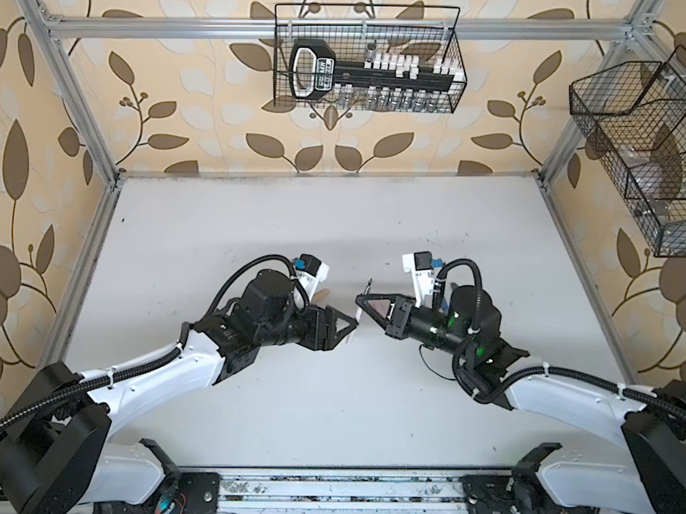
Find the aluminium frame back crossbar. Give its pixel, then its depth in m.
(50, 26), 0.923 m
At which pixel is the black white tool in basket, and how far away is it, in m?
(314, 70), 0.846 m
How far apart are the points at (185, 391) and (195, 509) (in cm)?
31.5
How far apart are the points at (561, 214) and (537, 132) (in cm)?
22.9
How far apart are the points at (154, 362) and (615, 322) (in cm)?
98.6
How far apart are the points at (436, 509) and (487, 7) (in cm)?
92.1
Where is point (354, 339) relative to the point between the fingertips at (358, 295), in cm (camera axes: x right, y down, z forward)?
-0.7, 7.5, -0.4
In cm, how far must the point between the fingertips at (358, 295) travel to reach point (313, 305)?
9.9
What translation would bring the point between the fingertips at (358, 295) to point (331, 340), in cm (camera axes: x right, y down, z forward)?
-5.2, 5.9, -7.6
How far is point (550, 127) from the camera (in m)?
1.138
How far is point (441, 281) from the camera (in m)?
0.747
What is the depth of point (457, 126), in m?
1.135
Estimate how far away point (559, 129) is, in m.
1.147
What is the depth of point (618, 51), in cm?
95.1
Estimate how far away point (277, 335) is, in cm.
69.5
